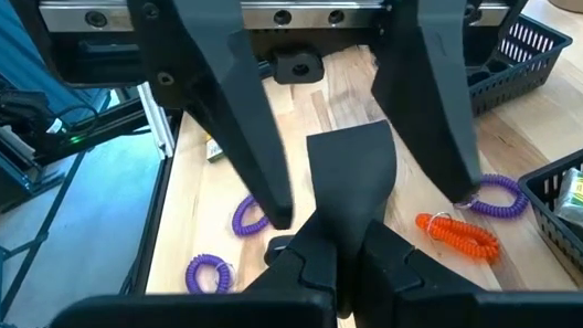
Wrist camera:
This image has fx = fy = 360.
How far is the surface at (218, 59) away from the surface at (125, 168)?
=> 2183 mm.
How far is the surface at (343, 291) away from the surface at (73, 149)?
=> 677 mm.
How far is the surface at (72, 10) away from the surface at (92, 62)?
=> 27 mm.
